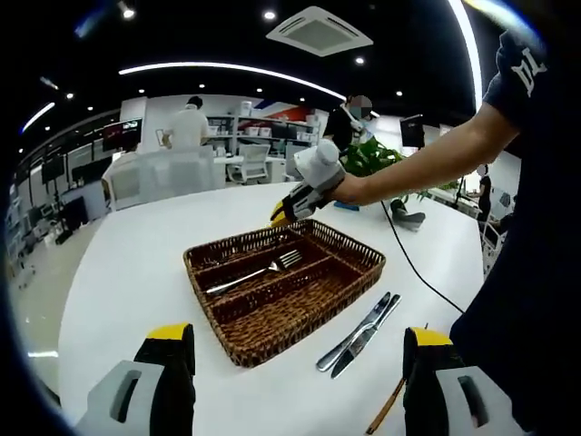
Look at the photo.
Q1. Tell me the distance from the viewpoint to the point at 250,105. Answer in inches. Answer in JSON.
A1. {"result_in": 141.9}

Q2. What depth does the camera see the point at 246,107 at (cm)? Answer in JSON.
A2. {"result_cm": 359.2}

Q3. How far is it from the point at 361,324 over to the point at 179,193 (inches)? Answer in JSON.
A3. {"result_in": 39.7}

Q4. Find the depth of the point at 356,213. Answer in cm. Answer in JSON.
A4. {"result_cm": 78.4}

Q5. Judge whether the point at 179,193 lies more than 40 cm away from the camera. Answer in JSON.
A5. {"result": true}

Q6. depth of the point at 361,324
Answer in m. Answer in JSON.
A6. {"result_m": 0.278}

